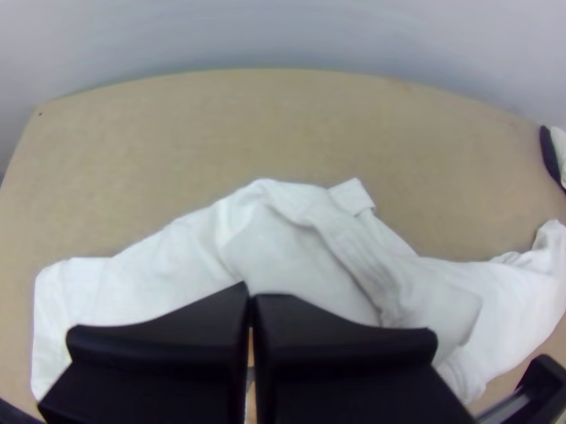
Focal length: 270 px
Input: How far is pixel [325, 81] from where the picture was taken? I need it in cm. Round it. Number only.
Output: 34
Input: Nearer to camera: pixel [167, 410], or pixel [71, 37]?
Output: pixel [167, 410]
Input: How much distance lies between pixel [325, 81] and pixel [376, 191], point to point? I need it in cm. Round it. Number only.
Output: 18
Input: Depth comparison between pixel [376, 191] and pixel [404, 82]: which is farther?
Output: pixel [404, 82]
Input: how far is it pixel [404, 82] to pixel [97, 74]
I need it in cm. Round it. Number only.
Output: 47
Input: Give me the range from the camera to pixel [56, 134]. I need it in cm. Round it. Number only.
Output: 26
Input: From this vantage point, how far off is pixel [97, 74]? I need it in cm. Round it. Number only.
Output: 29
